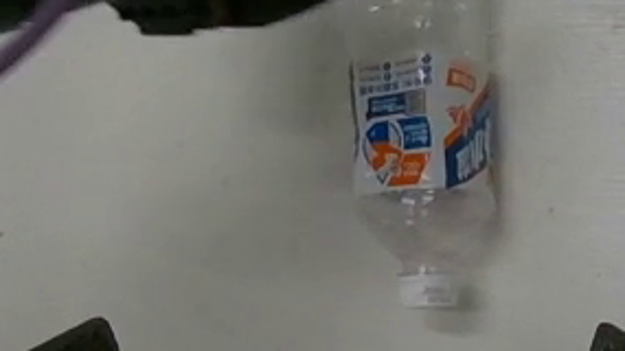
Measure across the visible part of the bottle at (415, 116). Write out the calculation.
Real size ≈ 7.2 cm
Edge pixels: (353, 119), (492, 113)
Apparent size = sqrt((492 - 353)^2 + (119 - 113)^2) = 139 px
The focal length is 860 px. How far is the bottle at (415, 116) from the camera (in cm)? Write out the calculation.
Distance from the camera = focal length * real size / apparent size = 860 * 7.2 / 139 = 44.5 cm
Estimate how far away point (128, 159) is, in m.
0.614
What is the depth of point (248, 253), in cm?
55.6
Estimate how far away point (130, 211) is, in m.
0.612
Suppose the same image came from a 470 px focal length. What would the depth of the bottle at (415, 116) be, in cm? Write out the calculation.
Distance from the camera = focal length * real size / apparent size = 470 * 7.2 / 139 = 24.3 cm
